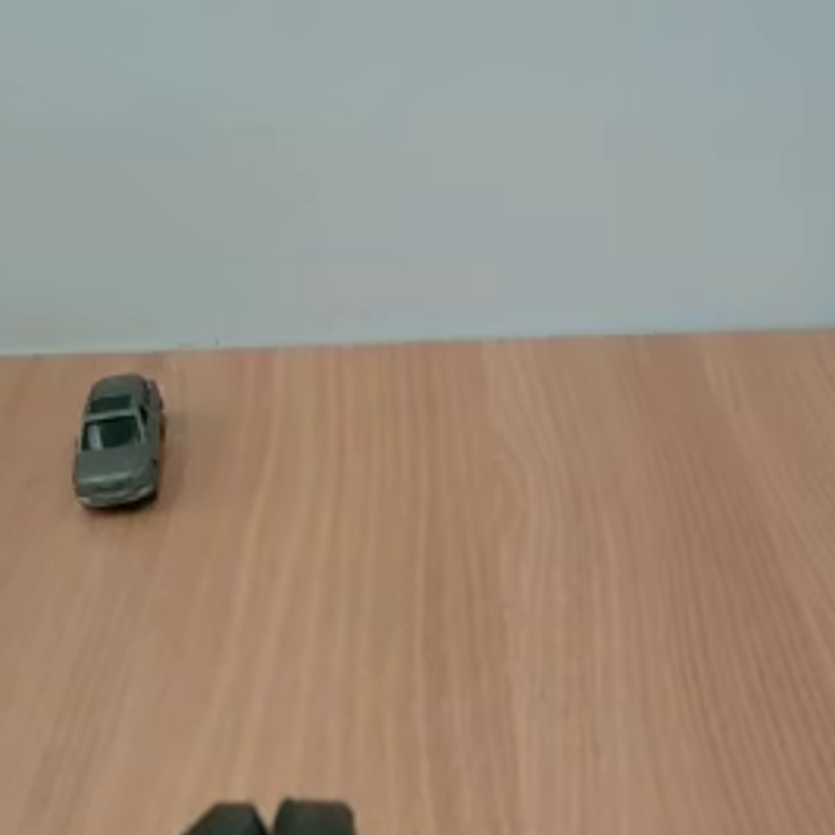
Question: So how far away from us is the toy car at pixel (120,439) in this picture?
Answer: approximately 0.403 m

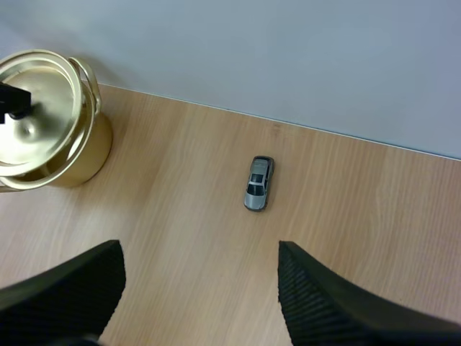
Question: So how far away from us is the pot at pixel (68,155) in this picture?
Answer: approximately 0.335 m

